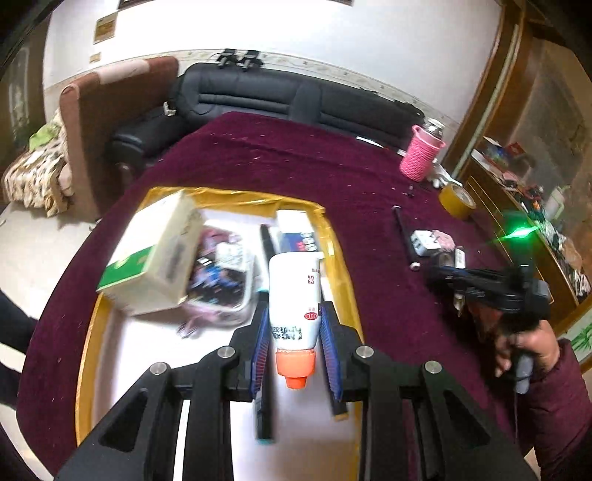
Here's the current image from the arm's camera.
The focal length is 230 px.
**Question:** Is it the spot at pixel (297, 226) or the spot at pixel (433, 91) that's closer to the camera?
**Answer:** spot at pixel (297, 226)

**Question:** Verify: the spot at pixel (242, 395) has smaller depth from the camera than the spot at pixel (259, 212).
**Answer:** yes

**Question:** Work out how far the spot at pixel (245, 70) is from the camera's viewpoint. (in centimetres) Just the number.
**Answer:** 109.8

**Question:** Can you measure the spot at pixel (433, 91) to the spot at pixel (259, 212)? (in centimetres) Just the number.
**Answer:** 188.5

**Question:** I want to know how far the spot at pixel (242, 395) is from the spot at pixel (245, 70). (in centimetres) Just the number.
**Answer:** 160.4

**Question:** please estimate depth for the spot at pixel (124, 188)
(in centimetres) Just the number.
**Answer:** 101.0

